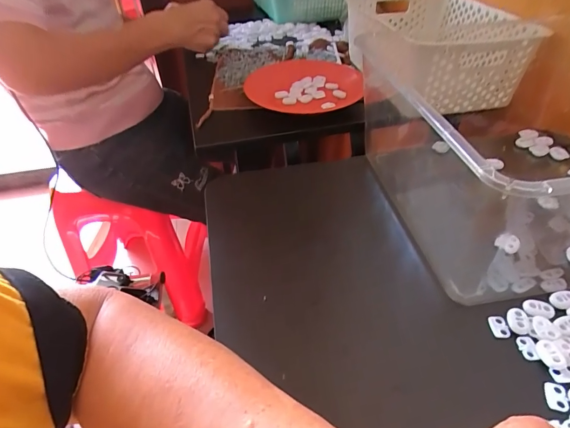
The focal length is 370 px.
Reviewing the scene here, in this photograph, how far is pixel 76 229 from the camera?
3.177 feet

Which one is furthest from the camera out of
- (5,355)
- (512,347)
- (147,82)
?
(147,82)

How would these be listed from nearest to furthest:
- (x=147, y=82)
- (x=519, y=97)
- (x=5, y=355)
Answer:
(x=5, y=355)
(x=519, y=97)
(x=147, y=82)

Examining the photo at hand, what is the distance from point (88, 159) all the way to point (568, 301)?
2.780 feet

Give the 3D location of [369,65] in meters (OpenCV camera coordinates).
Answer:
(0.106, -0.186, 0.471)

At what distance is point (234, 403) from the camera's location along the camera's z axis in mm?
200

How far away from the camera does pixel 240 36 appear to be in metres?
0.890

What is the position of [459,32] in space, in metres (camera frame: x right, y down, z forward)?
(0.227, -0.235, 0.486)

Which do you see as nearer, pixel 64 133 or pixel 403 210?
pixel 403 210

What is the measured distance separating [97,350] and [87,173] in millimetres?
699

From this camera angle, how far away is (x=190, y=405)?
20.7cm

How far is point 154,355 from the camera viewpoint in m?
0.234

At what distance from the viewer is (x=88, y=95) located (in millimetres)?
706

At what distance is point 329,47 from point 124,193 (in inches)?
21.63

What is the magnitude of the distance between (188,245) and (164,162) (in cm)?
55.3

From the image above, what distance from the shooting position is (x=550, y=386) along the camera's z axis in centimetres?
26.4

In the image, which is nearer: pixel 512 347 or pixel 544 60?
pixel 512 347

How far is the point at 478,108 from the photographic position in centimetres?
57.4

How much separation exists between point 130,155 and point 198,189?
159 mm

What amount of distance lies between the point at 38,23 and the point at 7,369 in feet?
1.867

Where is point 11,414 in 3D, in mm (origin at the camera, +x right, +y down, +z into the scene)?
(-149, 109, 204)

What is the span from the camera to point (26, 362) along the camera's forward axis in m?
0.212

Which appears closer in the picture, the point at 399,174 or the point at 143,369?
the point at 143,369
